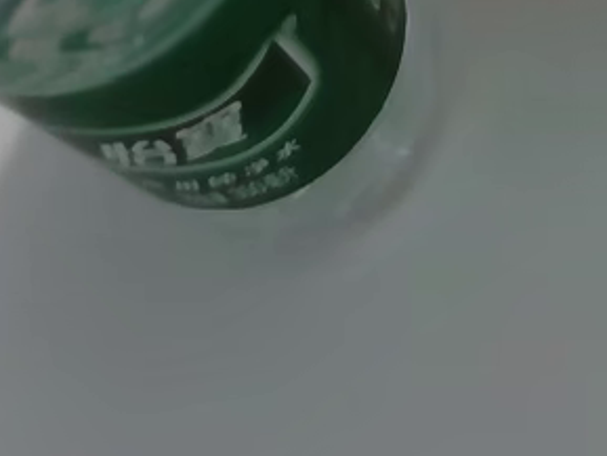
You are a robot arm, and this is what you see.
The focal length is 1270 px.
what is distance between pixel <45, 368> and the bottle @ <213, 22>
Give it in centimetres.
10.8

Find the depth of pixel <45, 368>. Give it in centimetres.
24.7

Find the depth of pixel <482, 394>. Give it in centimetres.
21.6

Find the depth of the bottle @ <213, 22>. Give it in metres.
0.161

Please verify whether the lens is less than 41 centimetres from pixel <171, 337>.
Yep

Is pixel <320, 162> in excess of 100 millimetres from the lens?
Yep

